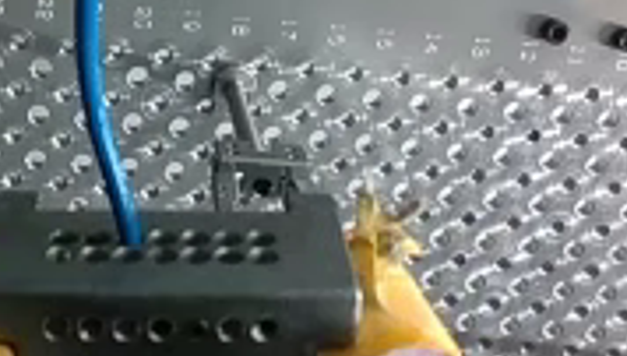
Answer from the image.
true distance point (255,103) to point (463,125)	89 mm.
measured depth of point (618,156)	482 mm.
d(point (593,107), point (276,72))	136 mm.
sensor-to-point (463,125) distance	466 mm.
